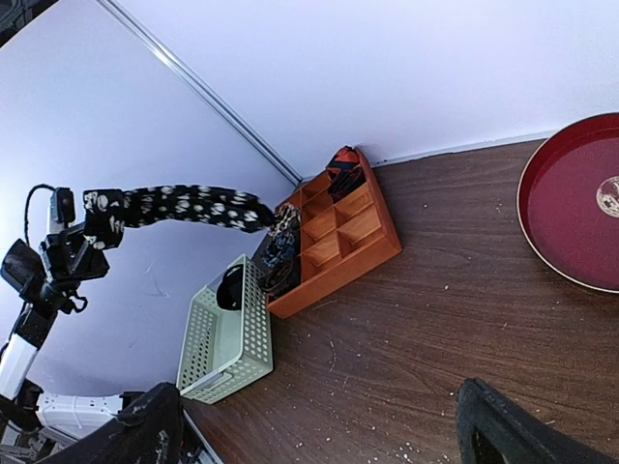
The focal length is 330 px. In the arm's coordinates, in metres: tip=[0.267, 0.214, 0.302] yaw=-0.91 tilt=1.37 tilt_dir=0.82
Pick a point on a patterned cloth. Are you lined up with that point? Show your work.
Patterned cloth: pixel (114, 210)
Where the gripper would land if lowered vertically: (505, 462)
Offset right in the picture ≈ -0.279 m
Offset up in the picture ≈ 0.284 m
Picture right, in the arm's axes = (cos(yaw), sin(yaw)) = (cos(-0.91), sin(-0.91)) = (0.614, -0.790)
Picture up, in the arm's axes = (-sin(yaw), cos(yaw)) = (0.790, 0.614)
Move = offset right × picture right + offset up × picture up = -0.279 × (0.614, -0.790) + 0.284 × (0.790, 0.614) = (0.053, 0.395) m
Target = tip + move = (0.267, 0.214) + (0.053, 0.395) = (0.320, 0.609) m
Distance to move = √(0.053² + 0.395²) = 0.399 m
Lined up (within 0.02 m)? 0.399 ≥ 0.02, so no
